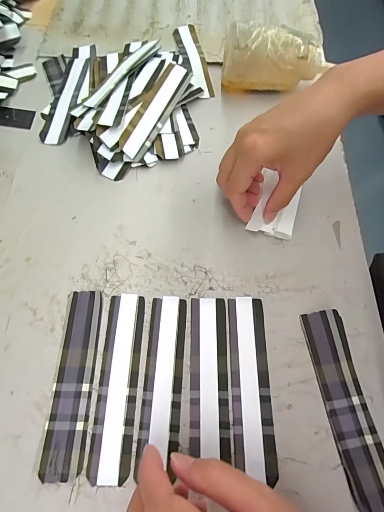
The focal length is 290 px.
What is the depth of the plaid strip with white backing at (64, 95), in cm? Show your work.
Edge pixels: (87, 45), (49, 145)
Actual span ~ 13.3 cm
Apparent span = sqrt((87 - 49)**2 + (145 - 45)**2) = 107 px
Depth = focal length * actual span / apparent span = 290 * 13.3 / 107 = 36.0 cm
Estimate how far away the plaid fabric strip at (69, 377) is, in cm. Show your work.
Edge pixels: (90, 291), (57, 482)
Actual span ~ 15.9 cm
Apparent span = sqrt((90 - 57)**2 + (482 - 291)**2) = 194 px
Depth = focal length * actual span / apparent span = 290 * 15.9 / 194 = 23.8 cm
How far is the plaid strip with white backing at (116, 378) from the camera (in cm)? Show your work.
Edge pixels: (133, 295), (106, 485)
Actual span ~ 16.1 cm
Apparent span = sqrt((133 - 106)**2 + (485 - 295)**2) = 192 px
Depth = focal length * actual span / apparent span = 290 * 16.1 / 192 = 24.3 cm
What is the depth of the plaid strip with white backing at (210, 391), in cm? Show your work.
Edge pixels: (211, 298), (210, 457)
Actual span ~ 13.4 cm
Apparent span = sqrt((211 - 210)**2 + (457 - 298)**2) = 159 px
Depth = focal length * actual span / apparent span = 290 * 13.4 / 159 = 24.4 cm
